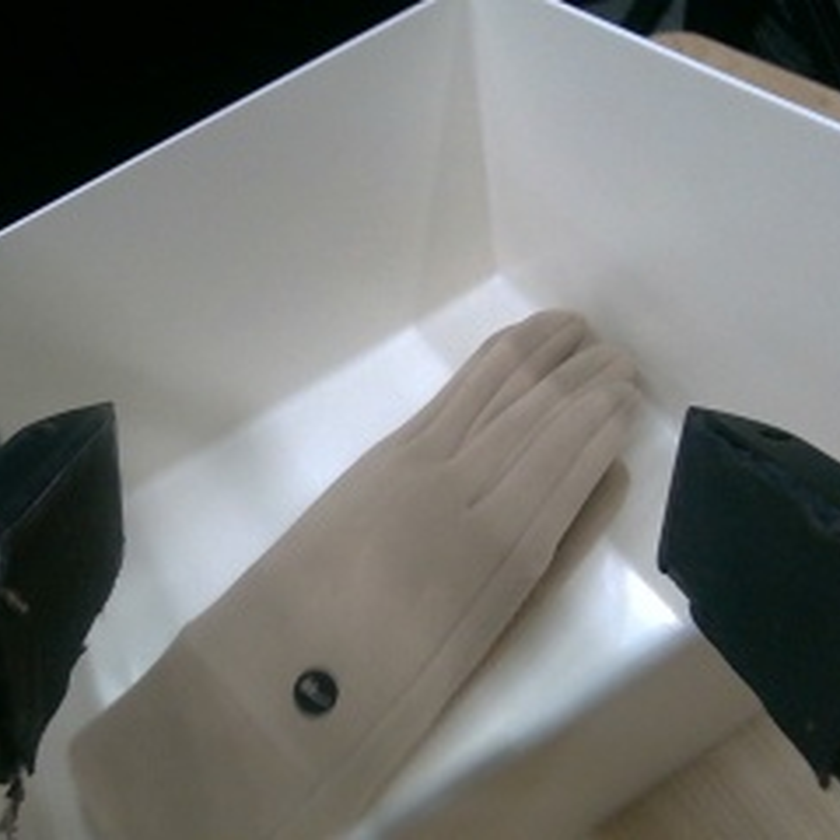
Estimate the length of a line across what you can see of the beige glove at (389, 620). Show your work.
Actual size ≈ 7.9 cm
Edge pixels: (294, 525), (458, 689)
Size in pixels = √((458 − 294)² + (689 − 525)²) = 232 px
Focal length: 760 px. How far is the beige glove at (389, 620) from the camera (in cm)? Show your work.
Distance from the camera = focal length × actual size ÷ size in pixels = 760 × 7.9 ÷ 232 = 25.9 cm
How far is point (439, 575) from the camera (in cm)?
25.0
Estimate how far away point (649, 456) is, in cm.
28.4
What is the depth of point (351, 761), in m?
0.235
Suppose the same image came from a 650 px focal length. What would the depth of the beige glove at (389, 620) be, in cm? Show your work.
Distance from the camera = focal length × actual size ÷ size in pixels = 650 × 7.9 ÷ 232 = 22.1 cm
